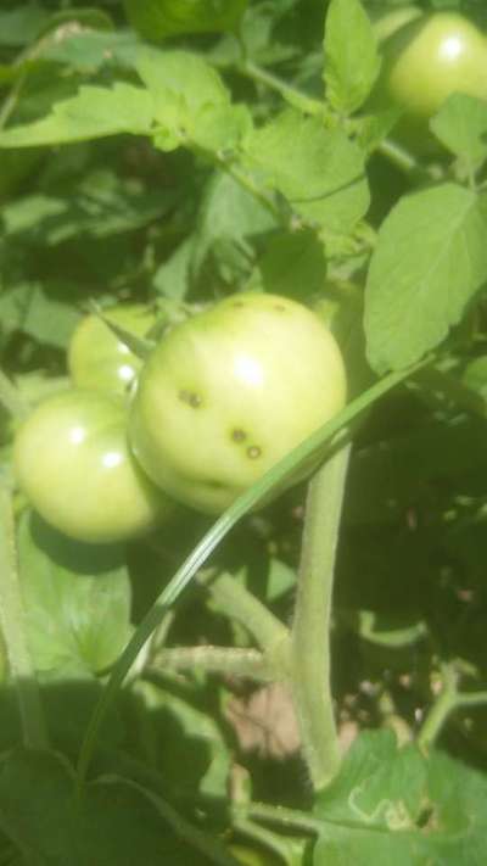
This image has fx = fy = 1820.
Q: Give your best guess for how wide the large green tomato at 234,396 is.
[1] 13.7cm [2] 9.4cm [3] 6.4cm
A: 3
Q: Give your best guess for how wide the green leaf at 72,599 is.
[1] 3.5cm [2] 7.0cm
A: 1
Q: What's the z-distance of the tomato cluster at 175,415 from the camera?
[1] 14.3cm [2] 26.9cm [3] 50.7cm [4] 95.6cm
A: 3
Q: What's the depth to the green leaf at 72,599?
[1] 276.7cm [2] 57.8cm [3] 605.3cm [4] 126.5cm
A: 2
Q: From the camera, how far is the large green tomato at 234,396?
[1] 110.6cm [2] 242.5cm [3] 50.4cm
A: 3
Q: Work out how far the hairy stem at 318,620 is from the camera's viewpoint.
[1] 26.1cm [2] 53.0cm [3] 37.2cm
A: 2
